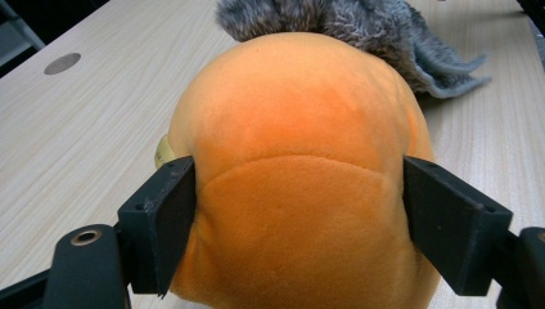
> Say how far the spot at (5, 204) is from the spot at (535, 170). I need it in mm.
Around 378mm.
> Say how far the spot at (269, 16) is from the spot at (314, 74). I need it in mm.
Around 65mm.
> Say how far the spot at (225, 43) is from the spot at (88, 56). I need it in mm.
Around 200mm.
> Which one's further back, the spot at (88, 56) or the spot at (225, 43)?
The spot at (88, 56).
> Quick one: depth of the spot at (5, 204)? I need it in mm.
Around 228mm.
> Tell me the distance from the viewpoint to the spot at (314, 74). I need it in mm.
Around 85mm.
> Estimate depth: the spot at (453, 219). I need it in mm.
Around 70mm.
